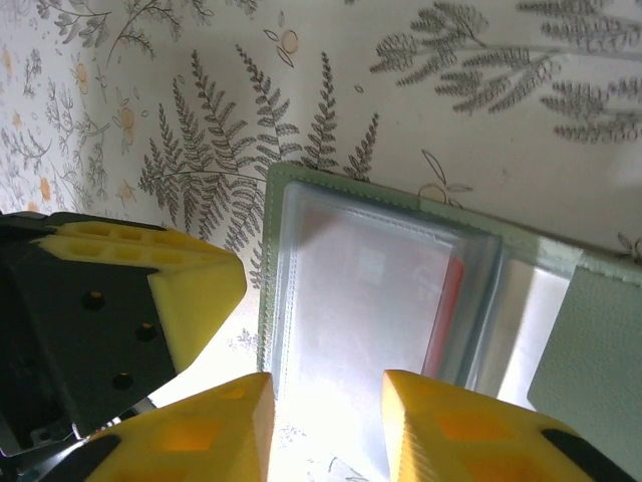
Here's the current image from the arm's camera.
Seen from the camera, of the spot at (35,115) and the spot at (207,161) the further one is the spot at (35,115).
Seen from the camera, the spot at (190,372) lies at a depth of 235 millimeters.
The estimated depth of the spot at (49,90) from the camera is 275 millimeters.
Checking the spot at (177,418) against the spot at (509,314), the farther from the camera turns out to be the spot at (509,314).
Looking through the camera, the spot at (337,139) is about 131 millimeters away.
